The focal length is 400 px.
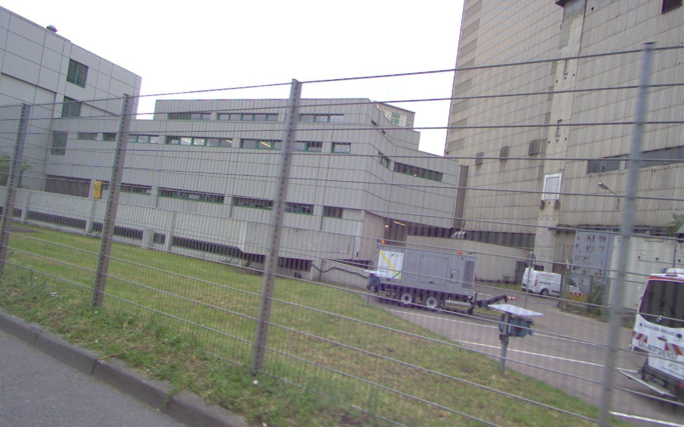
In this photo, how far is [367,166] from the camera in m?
24.9

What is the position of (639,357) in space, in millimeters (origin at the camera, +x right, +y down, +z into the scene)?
(5957, 2763, 7558)

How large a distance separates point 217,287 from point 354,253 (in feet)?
44.8

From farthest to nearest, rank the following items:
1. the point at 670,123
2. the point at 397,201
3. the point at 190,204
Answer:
the point at 190,204 > the point at 397,201 > the point at 670,123

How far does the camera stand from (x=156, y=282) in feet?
36.8

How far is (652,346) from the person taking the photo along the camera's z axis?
7.20 meters

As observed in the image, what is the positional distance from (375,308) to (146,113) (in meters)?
9.92

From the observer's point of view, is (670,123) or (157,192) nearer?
(670,123)

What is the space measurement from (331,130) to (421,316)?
1178 centimetres

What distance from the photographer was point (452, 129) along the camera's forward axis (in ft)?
8.90

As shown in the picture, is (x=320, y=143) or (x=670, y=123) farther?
(x=320, y=143)

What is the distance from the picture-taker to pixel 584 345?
12.5m

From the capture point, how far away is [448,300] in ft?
50.3

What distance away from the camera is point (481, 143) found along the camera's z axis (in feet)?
8.50

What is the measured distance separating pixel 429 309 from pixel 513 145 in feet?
45.4

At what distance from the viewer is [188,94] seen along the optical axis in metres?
4.18

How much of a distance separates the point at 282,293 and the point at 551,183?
3490 cm

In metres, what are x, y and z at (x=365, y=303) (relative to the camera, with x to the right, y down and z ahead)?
(0.86, 3.15, 14.23)

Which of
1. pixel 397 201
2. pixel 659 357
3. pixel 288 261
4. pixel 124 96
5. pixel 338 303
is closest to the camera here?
pixel 124 96

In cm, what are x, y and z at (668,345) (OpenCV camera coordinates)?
(592, 229, 683)

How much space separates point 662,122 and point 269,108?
287 centimetres

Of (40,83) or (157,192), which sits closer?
(157,192)

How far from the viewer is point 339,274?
20632mm
